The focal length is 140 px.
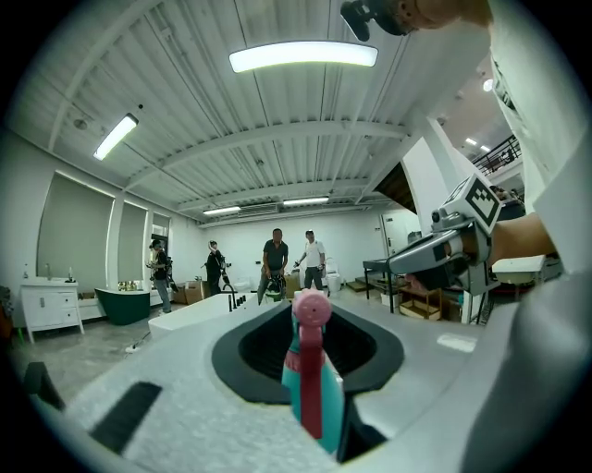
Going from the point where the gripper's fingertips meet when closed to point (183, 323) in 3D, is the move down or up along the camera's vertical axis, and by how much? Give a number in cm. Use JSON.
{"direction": "down", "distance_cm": 77.6}

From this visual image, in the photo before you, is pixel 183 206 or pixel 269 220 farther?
pixel 269 220

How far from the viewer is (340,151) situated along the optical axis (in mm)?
2336

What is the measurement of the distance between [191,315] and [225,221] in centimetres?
392.6

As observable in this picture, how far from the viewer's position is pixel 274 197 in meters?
4.008

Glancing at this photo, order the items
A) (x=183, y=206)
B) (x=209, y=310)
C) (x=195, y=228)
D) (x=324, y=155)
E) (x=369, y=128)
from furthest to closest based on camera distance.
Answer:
(x=195, y=228)
(x=183, y=206)
(x=324, y=155)
(x=369, y=128)
(x=209, y=310)

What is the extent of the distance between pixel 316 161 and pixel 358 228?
3.063m

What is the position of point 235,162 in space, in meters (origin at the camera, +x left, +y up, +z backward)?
(1.195, 1.367, -2.318)

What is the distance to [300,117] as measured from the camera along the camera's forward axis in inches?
62.36

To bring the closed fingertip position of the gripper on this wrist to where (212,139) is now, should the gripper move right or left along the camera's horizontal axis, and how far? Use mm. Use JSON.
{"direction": "left", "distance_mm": 1329}

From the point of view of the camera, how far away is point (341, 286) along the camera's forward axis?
440.4 cm

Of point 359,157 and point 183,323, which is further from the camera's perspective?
point 359,157

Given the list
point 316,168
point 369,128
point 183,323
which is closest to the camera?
point 183,323

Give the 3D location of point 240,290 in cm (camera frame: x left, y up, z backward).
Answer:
(179.5, -170.5, -389.8)

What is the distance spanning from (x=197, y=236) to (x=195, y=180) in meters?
2.819

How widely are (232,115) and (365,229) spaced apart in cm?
489.5

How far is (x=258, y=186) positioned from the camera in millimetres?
3301

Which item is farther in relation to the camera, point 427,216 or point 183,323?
point 427,216

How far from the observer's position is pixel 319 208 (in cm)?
460.7

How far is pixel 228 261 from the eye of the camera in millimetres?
4694

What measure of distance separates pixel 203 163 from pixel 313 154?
207.7 centimetres

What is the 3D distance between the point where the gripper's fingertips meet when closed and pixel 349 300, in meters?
3.436

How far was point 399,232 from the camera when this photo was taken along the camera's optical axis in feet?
15.432

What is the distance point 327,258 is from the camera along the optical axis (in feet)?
14.953

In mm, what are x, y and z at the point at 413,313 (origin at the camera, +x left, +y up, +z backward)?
(-1582, -1101, -1466)

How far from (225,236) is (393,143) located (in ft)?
18.097

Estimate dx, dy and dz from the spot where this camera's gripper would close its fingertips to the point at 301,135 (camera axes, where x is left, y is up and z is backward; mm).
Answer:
(-19, 1428, -1578)
